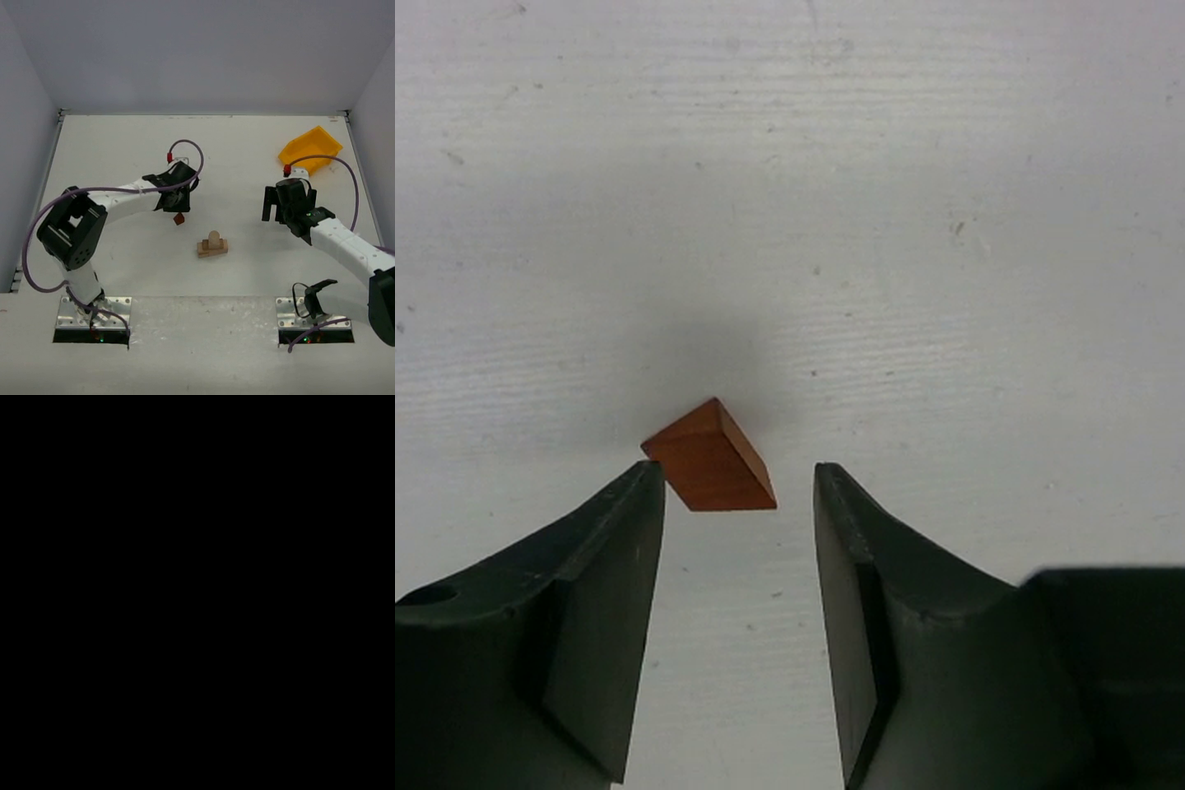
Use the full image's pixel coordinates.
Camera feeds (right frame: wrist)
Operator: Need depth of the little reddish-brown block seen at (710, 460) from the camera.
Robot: Looks like 18.2 cm.
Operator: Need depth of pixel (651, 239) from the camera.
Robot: Looks like 18.0 cm.
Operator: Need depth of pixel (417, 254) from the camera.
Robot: Looks like 17.2 cm.
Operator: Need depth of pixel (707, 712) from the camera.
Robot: Looks like 23.4 cm.
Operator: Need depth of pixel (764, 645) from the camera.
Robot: Looks like 22.8 cm.
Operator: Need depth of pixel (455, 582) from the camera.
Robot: Looks like 7.7 cm.
